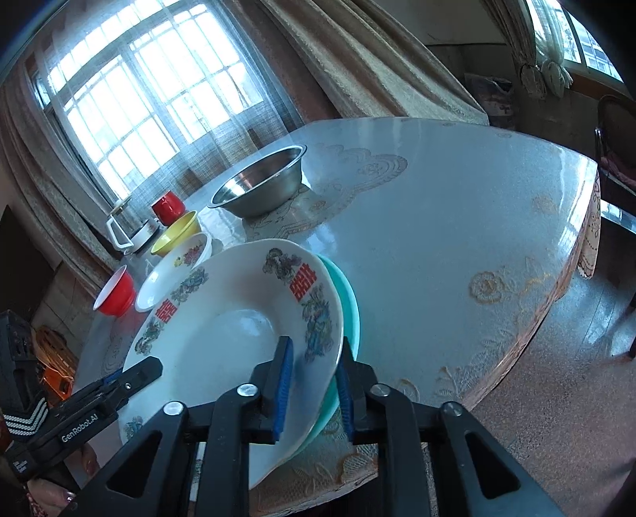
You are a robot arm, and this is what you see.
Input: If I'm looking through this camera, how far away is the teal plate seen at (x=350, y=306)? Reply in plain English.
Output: The camera is separated from the teal plate seen at (x=350, y=306) by 14.9 centimetres.
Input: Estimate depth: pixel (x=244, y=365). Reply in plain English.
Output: As far as I can tell, pixel (x=244, y=365) is 15.9 centimetres from the camera.
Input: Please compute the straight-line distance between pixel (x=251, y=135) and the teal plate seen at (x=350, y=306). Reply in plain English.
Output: The 3D distance between pixel (x=251, y=135) and the teal plate seen at (x=350, y=306) comes to 118.5 centimetres.
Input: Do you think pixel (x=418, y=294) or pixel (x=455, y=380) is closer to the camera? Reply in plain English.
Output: Pixel (x=418, y=294) and pixel (x=455, y=380) differ in depth, and the closer of them is pixel (x=455, y=380).
